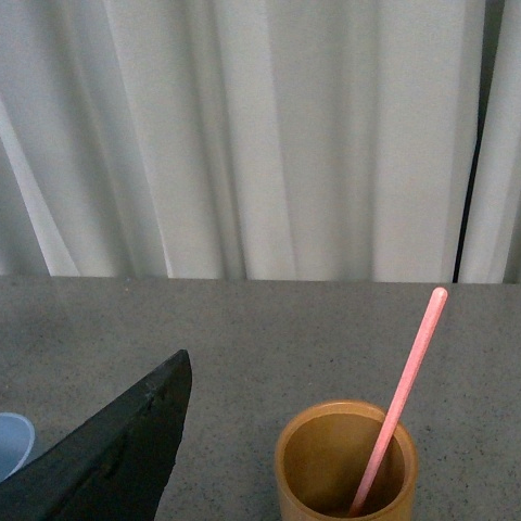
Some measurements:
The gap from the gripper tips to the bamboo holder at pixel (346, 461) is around 0.230 m.
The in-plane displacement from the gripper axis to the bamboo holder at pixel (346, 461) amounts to 0.007 m right and 0.198 m down.
